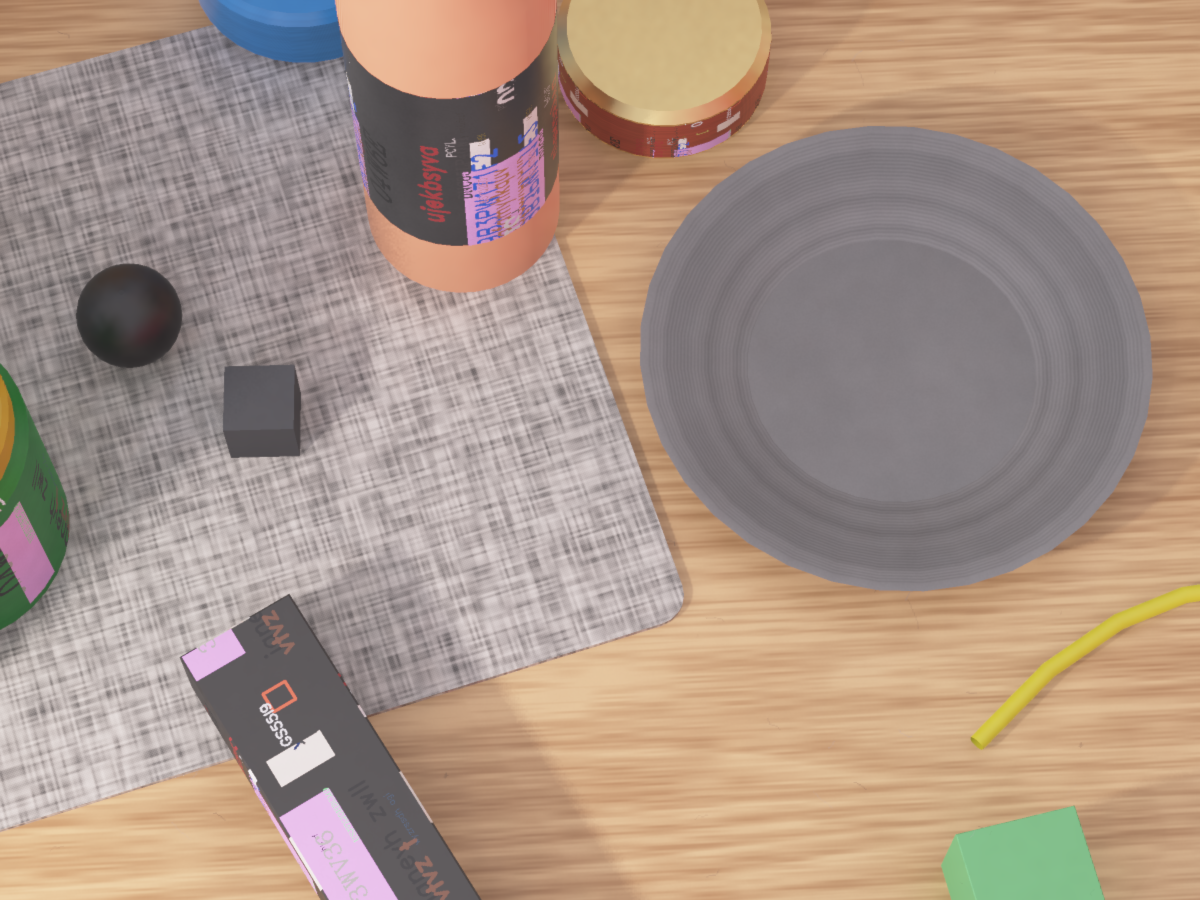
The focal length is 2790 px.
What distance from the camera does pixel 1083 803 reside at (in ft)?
3.33

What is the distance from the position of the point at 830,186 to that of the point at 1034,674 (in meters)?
0.21

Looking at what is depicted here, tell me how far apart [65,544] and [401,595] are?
12.6 cm

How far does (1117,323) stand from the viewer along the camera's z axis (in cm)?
107.0

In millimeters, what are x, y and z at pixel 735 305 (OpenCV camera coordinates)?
(52, -56, 1083)

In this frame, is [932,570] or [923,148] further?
[923,148]

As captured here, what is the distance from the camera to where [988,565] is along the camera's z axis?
40.51 inches

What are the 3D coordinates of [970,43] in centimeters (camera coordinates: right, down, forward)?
(15.1, -16.6, 113.8)

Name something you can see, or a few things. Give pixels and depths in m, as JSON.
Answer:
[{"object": "block", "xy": [262, 411], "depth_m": 1.041}, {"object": "plate", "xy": [896, 358], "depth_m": 1.079}]

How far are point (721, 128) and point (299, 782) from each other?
0.31 metres

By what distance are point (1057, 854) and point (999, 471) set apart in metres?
0.16

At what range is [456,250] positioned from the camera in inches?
41.60

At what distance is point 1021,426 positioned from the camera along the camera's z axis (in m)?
1.07

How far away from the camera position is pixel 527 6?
3.029 feet

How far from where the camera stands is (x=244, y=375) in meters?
1.05

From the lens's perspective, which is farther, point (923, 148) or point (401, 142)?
point (923, 148)

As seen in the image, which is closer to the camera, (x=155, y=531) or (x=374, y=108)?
(x=374, y=108)

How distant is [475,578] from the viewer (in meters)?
1.04
